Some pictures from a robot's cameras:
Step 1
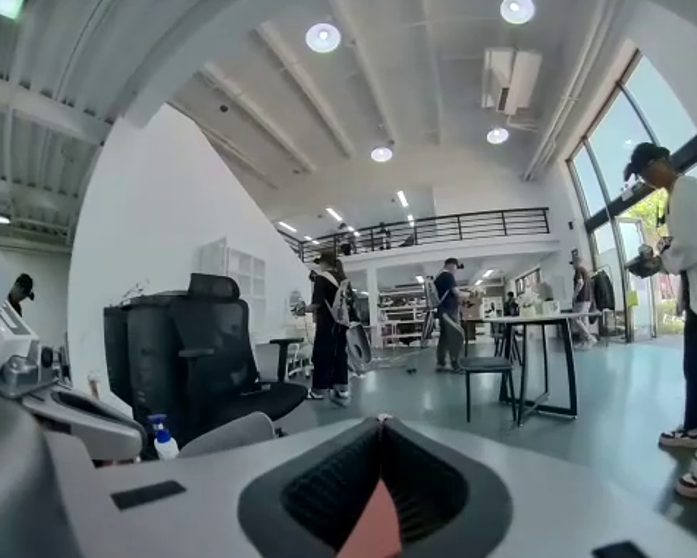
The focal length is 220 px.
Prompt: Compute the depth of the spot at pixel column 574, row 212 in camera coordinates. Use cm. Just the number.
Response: 328

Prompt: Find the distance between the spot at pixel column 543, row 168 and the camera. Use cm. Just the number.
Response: 422

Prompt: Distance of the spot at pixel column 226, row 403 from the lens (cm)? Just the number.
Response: 93

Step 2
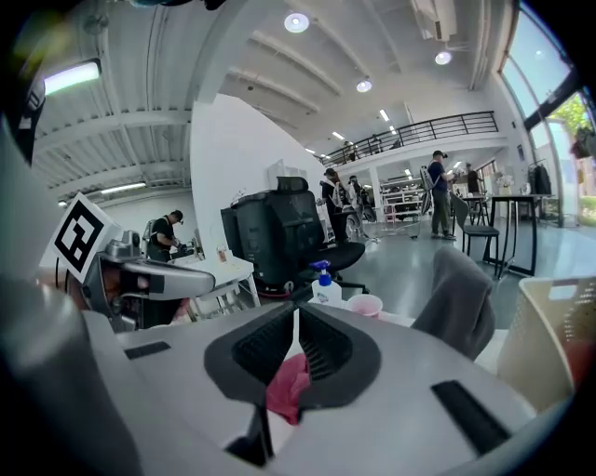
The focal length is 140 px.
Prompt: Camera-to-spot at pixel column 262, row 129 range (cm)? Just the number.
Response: 264

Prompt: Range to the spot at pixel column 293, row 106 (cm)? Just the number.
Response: 506

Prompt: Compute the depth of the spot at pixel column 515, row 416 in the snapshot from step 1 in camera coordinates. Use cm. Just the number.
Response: 108

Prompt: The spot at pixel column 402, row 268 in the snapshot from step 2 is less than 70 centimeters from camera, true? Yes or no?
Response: No.

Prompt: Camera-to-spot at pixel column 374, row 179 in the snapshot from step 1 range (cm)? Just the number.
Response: 652

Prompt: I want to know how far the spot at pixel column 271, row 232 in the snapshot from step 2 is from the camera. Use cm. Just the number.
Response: 124

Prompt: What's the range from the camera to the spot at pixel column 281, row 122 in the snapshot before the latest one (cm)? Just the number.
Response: 562

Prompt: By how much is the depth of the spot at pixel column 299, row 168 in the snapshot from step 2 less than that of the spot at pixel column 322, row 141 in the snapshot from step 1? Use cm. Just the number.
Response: 295

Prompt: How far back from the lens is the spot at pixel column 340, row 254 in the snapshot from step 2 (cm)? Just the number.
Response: 100

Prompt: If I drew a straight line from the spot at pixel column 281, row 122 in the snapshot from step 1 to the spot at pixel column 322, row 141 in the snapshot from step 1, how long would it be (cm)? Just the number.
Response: 129

